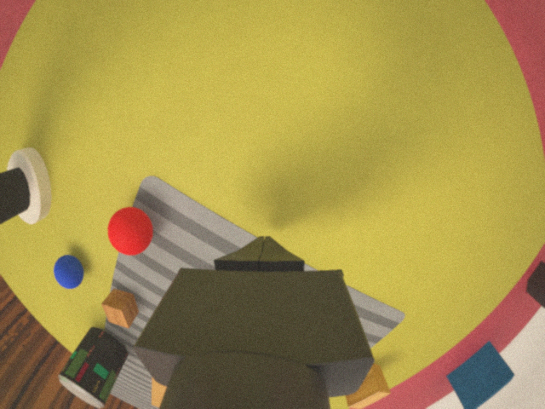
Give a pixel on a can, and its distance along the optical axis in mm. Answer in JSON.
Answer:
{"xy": [94, 366], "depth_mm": 172}

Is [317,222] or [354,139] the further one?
[317,222]

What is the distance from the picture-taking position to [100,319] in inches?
8.97

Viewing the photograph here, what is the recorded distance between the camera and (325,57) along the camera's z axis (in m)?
0.140

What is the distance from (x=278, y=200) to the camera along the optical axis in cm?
17.5

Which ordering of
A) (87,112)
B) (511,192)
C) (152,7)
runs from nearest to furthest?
(152,7) → (87,112) → (511,192)

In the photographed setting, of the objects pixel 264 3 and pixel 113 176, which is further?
pixel 113 176

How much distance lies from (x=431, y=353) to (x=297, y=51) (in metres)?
0.482

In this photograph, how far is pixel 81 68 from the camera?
0.130 meters

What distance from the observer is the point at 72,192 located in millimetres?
168

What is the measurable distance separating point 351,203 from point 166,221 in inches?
6.12

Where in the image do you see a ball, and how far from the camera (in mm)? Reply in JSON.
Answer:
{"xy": [130, 231], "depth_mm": 143}

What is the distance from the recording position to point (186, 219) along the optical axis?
17.8 centimetres

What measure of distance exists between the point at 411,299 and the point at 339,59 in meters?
0.262

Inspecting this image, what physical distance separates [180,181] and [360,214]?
15.0 centimetres

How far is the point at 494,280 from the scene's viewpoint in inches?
8.86

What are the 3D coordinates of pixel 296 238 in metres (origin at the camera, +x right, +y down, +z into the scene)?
(0.020, 0.028, 0.186)

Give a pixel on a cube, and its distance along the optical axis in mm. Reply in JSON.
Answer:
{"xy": [120, 308], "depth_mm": 181}

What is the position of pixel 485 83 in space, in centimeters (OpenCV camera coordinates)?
(22.5, -12.7, 13.7)

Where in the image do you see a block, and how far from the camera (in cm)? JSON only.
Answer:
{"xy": [370, 389], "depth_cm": 21.8}

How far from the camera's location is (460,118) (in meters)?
0.152
